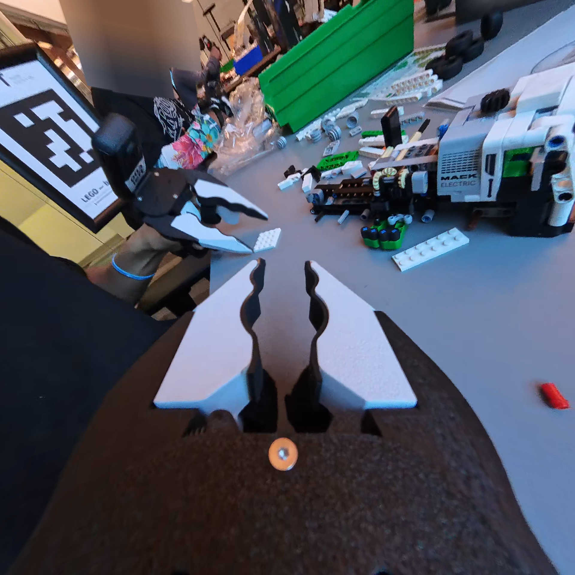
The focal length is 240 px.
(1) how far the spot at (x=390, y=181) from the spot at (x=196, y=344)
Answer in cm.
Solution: 17.8
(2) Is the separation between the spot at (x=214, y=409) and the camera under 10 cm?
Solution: yep
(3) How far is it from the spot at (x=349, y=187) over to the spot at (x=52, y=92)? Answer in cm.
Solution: 69.3
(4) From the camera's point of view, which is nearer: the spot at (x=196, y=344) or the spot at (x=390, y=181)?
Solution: spot at (x=196, y=344)
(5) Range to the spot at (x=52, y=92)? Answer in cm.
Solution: 51.4
